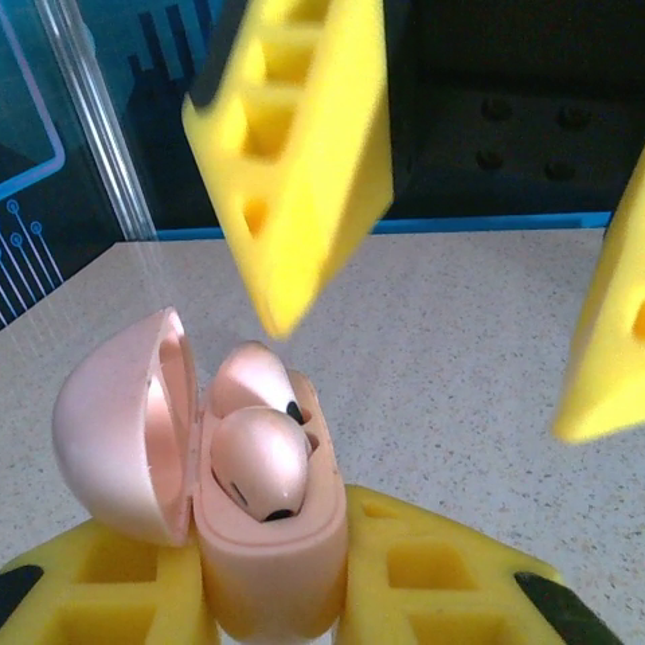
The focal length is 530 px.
(1) Determine the physical width of the seated earbud at <260, 450>. Report lengths in millimetres.
Solution: 12
(2) What's the distance to the smooth pale pink charging case from the camera position (millimetres)?
Solution: 57
